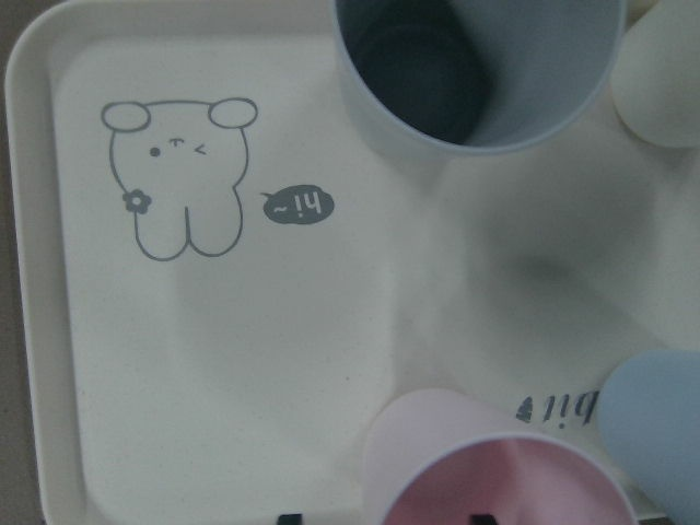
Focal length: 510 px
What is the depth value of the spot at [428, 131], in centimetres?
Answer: 20.9 centimetres
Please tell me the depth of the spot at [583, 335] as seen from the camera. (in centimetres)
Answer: 22.1 centimetres
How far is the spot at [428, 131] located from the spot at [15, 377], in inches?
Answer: 7.6 inches
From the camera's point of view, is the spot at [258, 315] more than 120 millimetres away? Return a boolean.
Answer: true
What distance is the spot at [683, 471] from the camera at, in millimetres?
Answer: 168 millimetres
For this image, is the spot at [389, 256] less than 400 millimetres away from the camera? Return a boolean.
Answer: true
